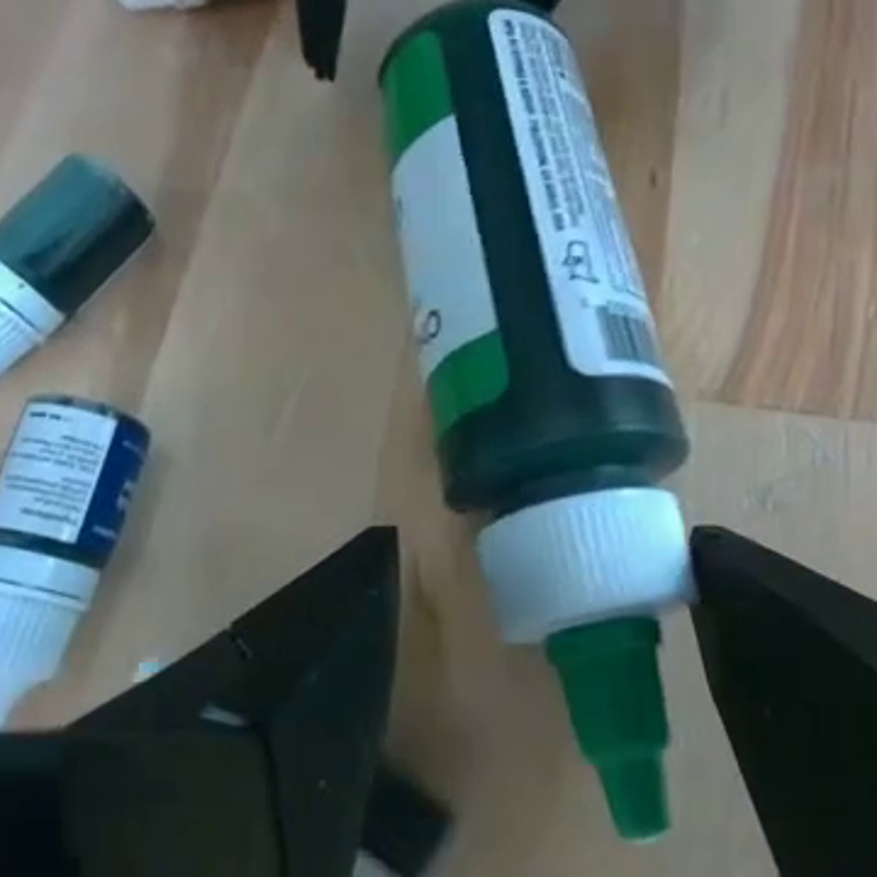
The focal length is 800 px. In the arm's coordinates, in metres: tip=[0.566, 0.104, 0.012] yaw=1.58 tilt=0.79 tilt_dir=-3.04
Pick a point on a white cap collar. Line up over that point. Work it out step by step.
White cap collar: pixel (593, 559)
Spot straight below the gripper: (562, 569)
Offset right in the picture ≈ 0.004 m
Offset up in the picture ≈ -0.002 m
Picture right, in the arm's axes = (cos(yaw), sin(yaw)) = (cos(1.58), sin(1.58)) = (-0.009, 1.000)
Picture up, in the arm's axes = (-sin(yaw), cos(yaw)) = (-1.000, -0.009)
Move = offset right * picture right + offset up * picture up = 0.004 * (-0.009, 1.000) + (-0.002) * (-1.000, -0.009) = (0.002, 0.004) m
New position = tip + move = (0.566, 0.104) + (0.002, 0.004) = (0.568, 0.108) m
Length of the move = sqrt(0.002^2 + 0.004^2) = 0.004 m
Lined up before the move (within 0.02 m)? 0.004 < 0.02, so yes
